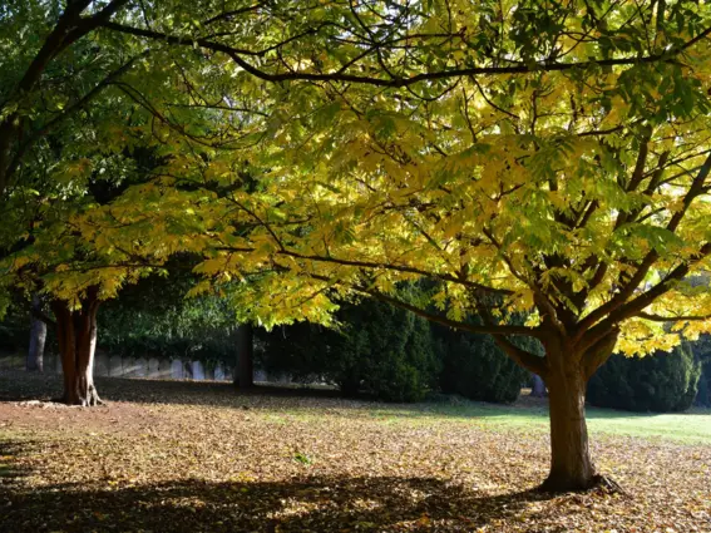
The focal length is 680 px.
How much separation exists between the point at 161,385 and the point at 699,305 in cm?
1647

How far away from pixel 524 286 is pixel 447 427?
8.34 metres

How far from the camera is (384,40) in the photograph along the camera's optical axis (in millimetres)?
4030

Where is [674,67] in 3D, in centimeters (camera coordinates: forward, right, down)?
(294, 137, -86)

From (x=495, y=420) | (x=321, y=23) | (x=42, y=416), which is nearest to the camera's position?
(x=321, y=23)

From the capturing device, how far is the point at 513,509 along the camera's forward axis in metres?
6.17

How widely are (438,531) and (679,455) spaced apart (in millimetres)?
7427

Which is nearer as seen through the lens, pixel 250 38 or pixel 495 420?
pixel 250 38

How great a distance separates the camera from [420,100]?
4.27 m

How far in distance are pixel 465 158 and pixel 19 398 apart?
45.9ft

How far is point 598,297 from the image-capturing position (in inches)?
280

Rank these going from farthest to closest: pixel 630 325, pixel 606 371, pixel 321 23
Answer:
pixel 606 371 > pixel 630 325 > pixel 321 23

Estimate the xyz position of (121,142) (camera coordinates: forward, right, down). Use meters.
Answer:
(5.40, -1.85, -0.98)

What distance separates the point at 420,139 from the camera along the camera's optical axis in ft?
12.8

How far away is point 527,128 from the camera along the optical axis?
535 centimetres

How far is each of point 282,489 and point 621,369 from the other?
60.8 ft

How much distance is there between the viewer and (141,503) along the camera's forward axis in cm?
589

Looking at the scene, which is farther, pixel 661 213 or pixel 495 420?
pixel 495 420

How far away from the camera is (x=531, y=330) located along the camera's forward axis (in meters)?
6.83

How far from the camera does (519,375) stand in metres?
22.2

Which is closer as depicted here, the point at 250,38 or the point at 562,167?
the point at 562,167

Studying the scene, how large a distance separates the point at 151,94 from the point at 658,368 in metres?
21.3

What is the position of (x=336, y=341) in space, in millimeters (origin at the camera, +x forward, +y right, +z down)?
(19582, -538, 2156)
